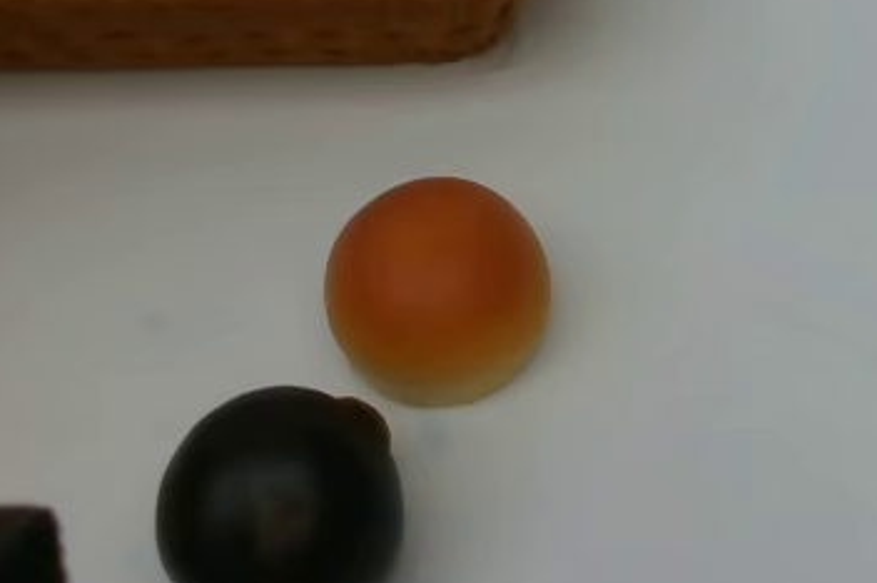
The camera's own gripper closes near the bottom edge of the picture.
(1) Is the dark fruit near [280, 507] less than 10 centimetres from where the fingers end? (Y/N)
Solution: N
